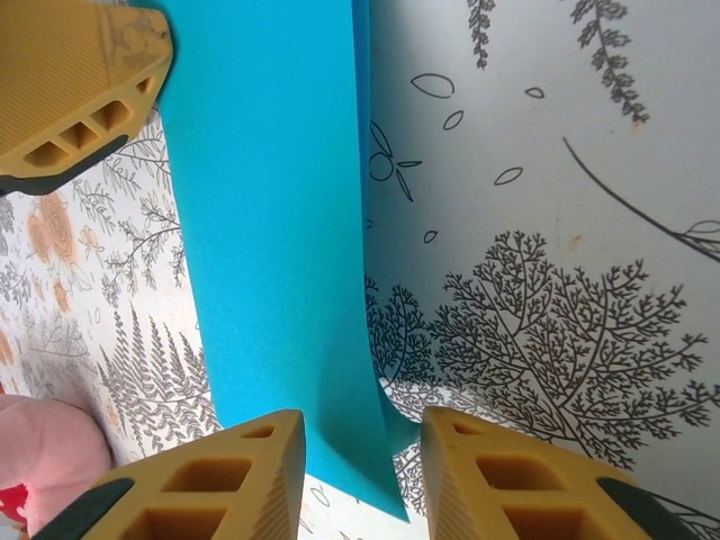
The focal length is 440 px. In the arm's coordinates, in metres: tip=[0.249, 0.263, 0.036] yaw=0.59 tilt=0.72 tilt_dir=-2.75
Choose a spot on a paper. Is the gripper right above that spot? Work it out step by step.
Paper: pixel (282, 225)
Going straight down, the gripper lands at: (422, 384)
Gap right in the picture ≈ -0.040 m
Gap up in the picture ≈ 0.035 m
Picture right, in the arm's axes = (cos(yaw), sin(yaw)) = (cos(0.59), sin(0.59)) = (0.831, 0.556)
Picture up, in the arm's axes = (-sin(yaw), cos(yaw)) = (-0.556, 0.831)
Move = gap right · picture right + gap up · picture up = -0.040 · (0.831, 0.556) + 0.035 · (-0.556, 0.831) = (-0.053, 0.007) m
New position = tip + move = (0.249, 0.263) + (-0.053, 0.007) = (0.196, 0.270) m
Length of the move = √((-0.053)² + 0.007²) = 0.053 m
Lined up (within 0.02 m)? 0.053 ≥ 0.02, so no
